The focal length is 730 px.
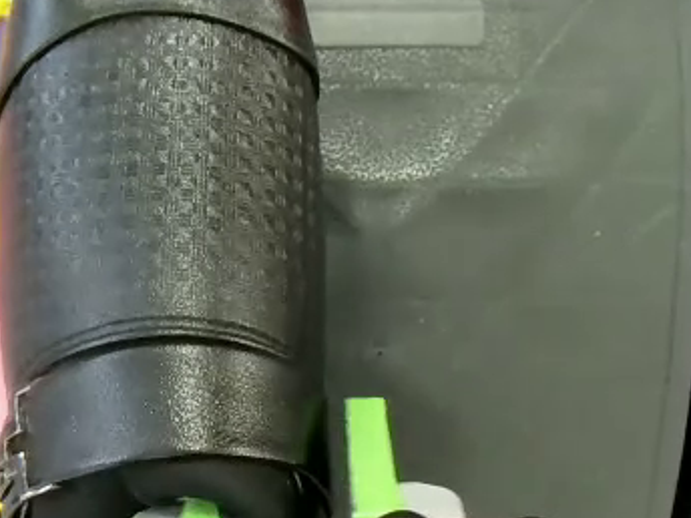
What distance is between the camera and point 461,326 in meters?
0.22

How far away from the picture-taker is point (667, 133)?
0.21m

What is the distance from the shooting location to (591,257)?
0.22 m

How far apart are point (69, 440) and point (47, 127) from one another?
5.7 cm

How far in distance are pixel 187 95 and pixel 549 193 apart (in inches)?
4.96

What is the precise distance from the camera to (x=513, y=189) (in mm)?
212

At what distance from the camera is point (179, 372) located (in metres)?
0.11

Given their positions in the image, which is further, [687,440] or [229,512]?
[687,440]

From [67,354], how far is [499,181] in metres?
0.14

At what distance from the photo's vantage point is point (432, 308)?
0.22 m

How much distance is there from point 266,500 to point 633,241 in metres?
0.15

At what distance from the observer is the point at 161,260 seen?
4.67 inches

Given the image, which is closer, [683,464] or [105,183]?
[105,183]

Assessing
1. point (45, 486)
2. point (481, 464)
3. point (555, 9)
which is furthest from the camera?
point (481, 464)

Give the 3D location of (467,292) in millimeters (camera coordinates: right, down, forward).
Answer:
(37, 10, 217)

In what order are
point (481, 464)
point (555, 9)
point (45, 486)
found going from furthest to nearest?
point (481, 464)
point (555, 9)
point (45, 486)

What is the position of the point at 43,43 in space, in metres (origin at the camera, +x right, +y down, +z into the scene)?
(-0.058, -0.042, 0.128)

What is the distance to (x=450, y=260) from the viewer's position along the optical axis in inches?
8.47

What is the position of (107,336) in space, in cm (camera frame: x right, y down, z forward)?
(-3.9, 1.3, 11.5)

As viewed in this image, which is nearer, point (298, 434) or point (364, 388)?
point (298, 434)

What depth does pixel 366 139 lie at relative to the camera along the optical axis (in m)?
0.21

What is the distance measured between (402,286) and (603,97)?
8.4 centimetres
